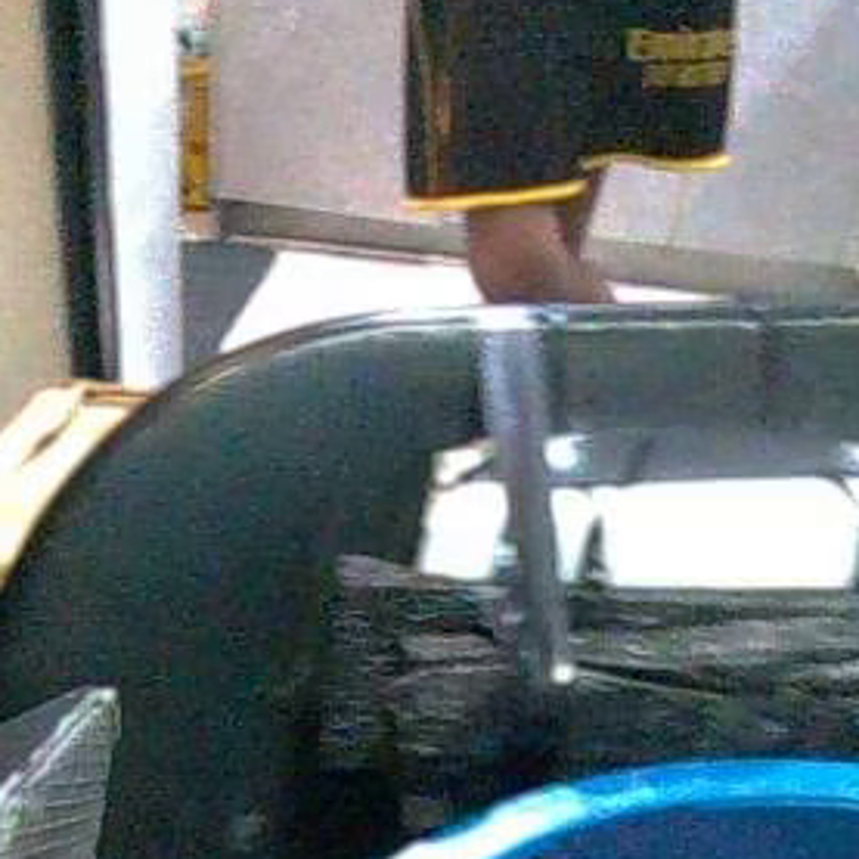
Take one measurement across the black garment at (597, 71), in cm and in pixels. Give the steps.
Physical span ≈ 29.2 cm
Edges: (407, 71), (730, 71)
Span in the image = 730 - 407 = 323 px
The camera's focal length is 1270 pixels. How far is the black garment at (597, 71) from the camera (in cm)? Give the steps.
Depth = focal length · physical span / span in the image = 1270 · 29.2 / 323 = 114.8 cm
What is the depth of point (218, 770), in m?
0.368
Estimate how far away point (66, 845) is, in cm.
9.6
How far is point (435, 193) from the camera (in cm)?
113.9
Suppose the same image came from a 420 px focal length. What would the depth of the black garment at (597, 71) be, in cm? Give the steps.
Depth = focal length · physical span / span in the image = 420 · 29.2 / 323 = 38.0 cm
